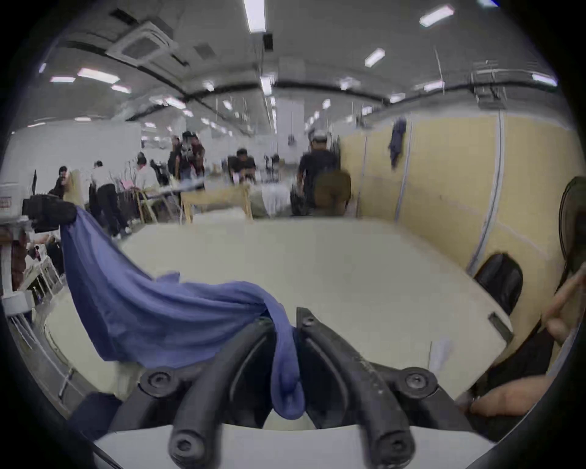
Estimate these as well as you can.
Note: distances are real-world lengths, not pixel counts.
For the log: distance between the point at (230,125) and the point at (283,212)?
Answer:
5.72 metres
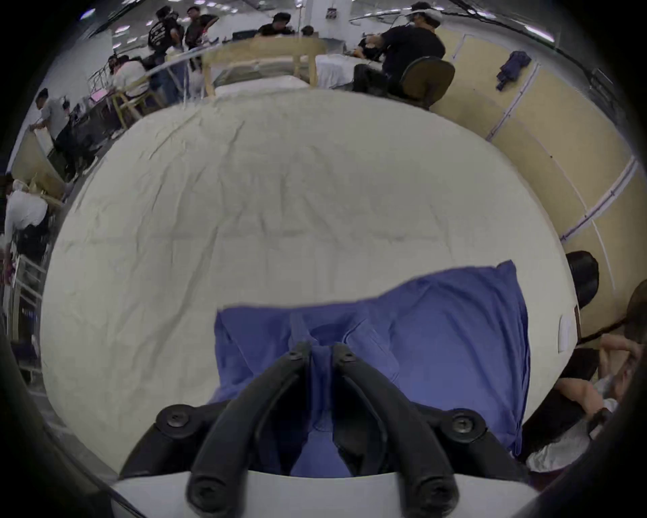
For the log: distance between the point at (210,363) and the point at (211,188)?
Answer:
0.27 metres
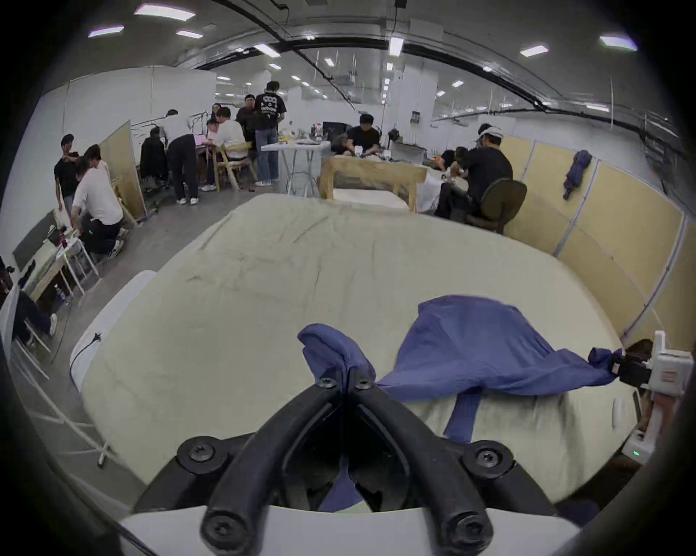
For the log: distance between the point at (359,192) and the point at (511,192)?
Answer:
1.13 metres
